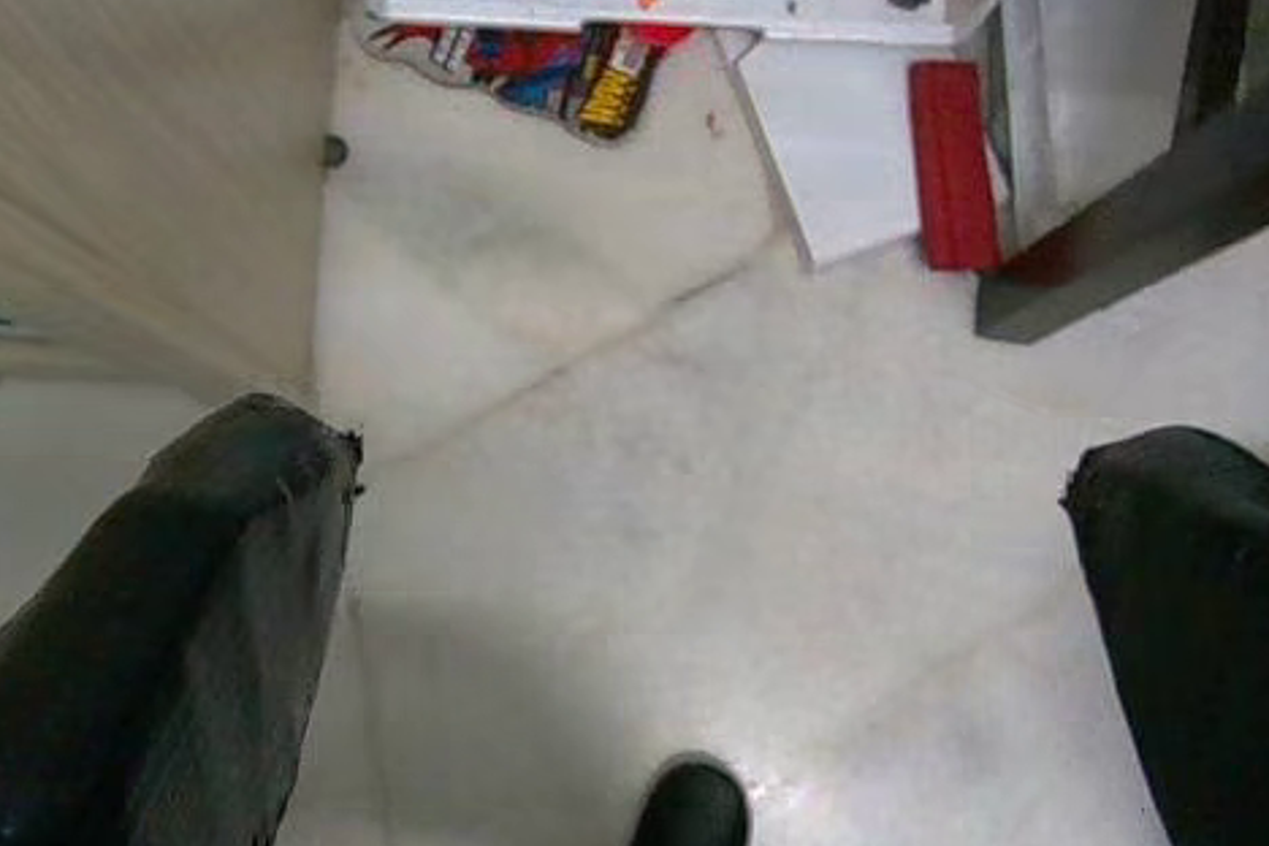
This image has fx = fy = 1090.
Let me know the length of the white sheet at pixel <839, 145>. Answer in a sentence.
At full length, the white sheet at pixel <839, 145> measures close to 0.140 metres.
Is the white sheet at pixel <839, 145> small enough across to fit a 0.2 metres opening? (Y/N)
Y.
The colourful wrapper at pixel <557, 69> is how far from the white sheet at pixel <839, 145>? Answer in a sentence.
The colourful wrapper at pixel <557, 69> lies at a distance from the white sheet at pixel <839, 145> of about 0.186 metres.
In this picture, how far from the camera is the bottom drawer at pixel <570, 6>? Answer in a sentence.
The distance from the camera to the bottom drawer at pixel <570, 6> is 0.659 metres.
